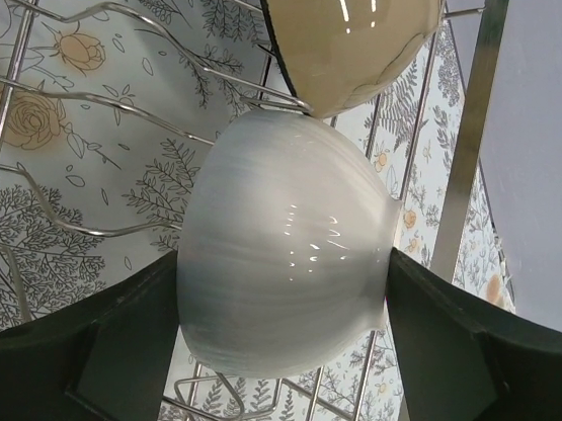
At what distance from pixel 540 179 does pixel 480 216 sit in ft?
0.26

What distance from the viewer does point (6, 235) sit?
0.17m

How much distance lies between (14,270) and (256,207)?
0.13 meters

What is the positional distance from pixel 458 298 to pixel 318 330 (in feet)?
0.17

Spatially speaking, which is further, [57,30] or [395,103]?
[395,103]

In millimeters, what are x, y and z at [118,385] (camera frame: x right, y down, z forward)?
(-36, 39, 89)

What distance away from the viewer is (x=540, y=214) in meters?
0.48

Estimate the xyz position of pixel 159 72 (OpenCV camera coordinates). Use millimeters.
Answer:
(-63, -72, 206)

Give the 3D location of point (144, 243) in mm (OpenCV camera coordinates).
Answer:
(-73, 17, 213)

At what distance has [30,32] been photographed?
0.555 ft

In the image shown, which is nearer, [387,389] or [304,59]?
[304,59]

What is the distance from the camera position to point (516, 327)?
7.6 centimetres

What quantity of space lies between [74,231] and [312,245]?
12.6 cm

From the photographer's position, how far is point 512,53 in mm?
386

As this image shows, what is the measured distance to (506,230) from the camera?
0.53 metres

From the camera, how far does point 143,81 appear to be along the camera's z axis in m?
0.20

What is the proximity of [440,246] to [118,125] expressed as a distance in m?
0.17

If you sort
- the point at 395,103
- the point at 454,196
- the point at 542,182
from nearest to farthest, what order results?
1. the point at 454,196
2. the point at 395,103
3. the point at 542,182

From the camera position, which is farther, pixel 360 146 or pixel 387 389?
pixel 387 389

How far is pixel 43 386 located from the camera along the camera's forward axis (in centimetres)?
6.2

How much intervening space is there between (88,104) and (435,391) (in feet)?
0.60

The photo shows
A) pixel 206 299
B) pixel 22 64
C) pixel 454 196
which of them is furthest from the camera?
pixel 454 196

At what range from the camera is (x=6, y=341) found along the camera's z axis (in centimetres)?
6.7
